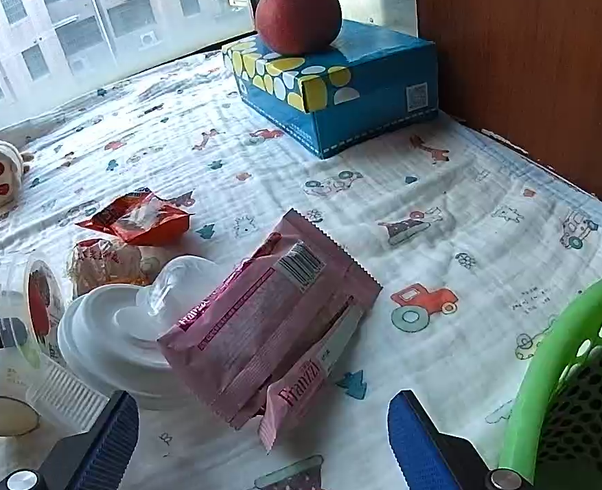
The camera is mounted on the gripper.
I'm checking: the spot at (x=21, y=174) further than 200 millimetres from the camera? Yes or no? Yes
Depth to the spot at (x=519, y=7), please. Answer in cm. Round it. 29 centimetres
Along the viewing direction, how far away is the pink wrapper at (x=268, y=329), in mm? 206 millimetres
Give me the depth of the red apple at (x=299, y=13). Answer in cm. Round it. 37 centimetres
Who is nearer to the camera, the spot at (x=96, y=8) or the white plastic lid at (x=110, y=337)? The white plastic lid at (x=110, y=337)
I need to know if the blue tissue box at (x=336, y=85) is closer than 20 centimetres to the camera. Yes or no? No
